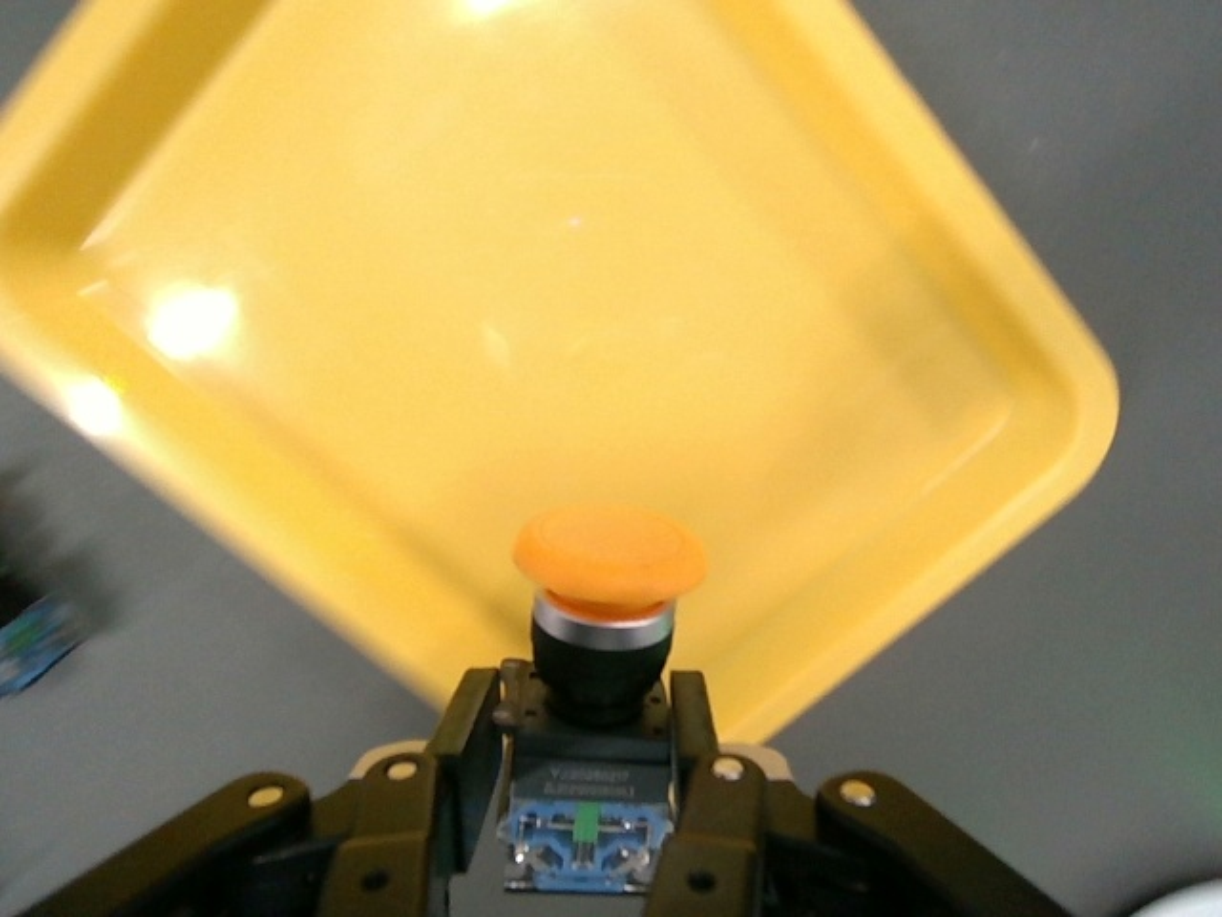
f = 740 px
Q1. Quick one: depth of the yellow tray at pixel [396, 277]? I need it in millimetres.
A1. Maybe 265 mm.

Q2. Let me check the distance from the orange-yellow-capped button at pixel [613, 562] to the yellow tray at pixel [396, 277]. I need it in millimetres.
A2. 167 mm or so.

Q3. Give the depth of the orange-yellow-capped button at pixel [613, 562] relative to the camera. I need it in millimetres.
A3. Around 144 mm.

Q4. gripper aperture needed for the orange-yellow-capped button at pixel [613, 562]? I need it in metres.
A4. roughly 0.038 m

